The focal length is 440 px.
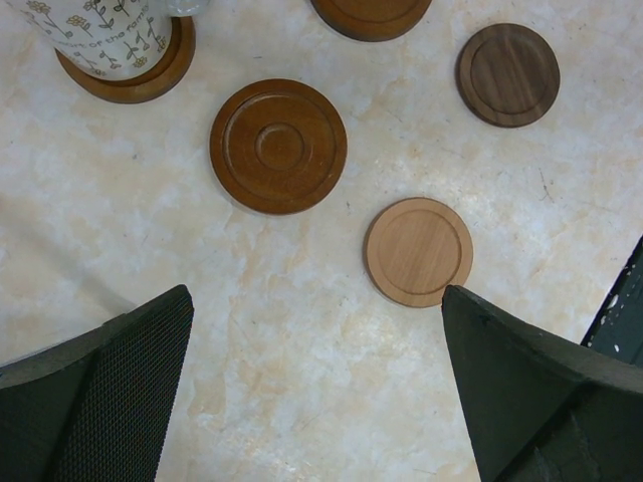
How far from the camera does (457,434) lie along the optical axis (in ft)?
1.176

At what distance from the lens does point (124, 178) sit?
13.63 inches

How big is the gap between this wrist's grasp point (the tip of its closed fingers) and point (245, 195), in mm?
210

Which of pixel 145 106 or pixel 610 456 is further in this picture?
pixel 145 106

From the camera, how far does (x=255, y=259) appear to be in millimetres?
352

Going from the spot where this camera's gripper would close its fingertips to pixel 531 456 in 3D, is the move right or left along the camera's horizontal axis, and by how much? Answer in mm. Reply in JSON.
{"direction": "right", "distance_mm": 45}

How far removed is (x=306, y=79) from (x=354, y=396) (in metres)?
0.264

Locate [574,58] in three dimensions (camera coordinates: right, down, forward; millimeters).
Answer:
(222, -160, 380)

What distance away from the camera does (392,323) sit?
0.358 m

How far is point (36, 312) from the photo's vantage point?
1.105 feet

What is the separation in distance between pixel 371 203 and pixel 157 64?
203mm

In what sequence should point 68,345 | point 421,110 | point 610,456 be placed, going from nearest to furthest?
point 610,456, point 68,345, point 421,110

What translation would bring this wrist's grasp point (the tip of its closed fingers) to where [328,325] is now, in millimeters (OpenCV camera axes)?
(7, 50, 205)

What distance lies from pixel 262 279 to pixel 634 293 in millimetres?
319

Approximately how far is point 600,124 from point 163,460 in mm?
463

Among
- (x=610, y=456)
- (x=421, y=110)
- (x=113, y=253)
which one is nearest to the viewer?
(x=610, y=456)

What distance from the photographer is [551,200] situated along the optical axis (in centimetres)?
37.3

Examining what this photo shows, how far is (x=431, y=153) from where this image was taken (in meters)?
0.366

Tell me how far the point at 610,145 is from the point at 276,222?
0.978 ft

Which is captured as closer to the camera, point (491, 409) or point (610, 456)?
point (610, 456)

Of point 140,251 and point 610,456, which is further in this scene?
point 140,251

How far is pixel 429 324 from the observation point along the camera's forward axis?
1.183 feet

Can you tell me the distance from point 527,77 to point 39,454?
0.413 metres

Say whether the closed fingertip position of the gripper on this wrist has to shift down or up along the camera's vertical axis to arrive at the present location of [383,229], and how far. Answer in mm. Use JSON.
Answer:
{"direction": "up", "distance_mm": 29}

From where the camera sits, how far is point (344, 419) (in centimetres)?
35.2

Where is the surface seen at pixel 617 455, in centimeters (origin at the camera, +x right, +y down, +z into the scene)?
(4.4, 3.2, 6.5)

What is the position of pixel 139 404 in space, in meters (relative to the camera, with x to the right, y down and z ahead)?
(-0.044, 0.039, 0.103)
